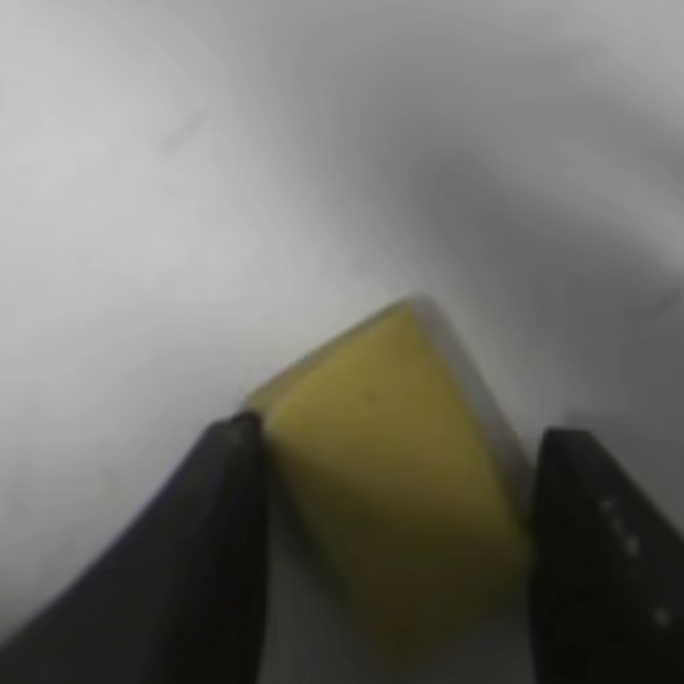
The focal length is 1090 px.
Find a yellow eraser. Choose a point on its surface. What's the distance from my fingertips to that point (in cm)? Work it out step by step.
Where the fingertips would meet: at (395, 501), depth ≈ 12.0 cm
Yellow eraser: at (387, 474), depth ≈ 11.1 cm
Ahead = object depth - fingertip depth = 11.1 - 12.0 = -0.9 cm
Right of the fingertips ≈ -0.1 cm
Down from the fingertips ≈ -0.5 cm
Distance = √(ahead² + right² + down²) = √((-0.9)² + (-0.1)² + (-0.5)²) = 1.0 cm
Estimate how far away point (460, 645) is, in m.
0.12
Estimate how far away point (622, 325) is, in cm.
12.5
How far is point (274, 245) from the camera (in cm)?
12.4
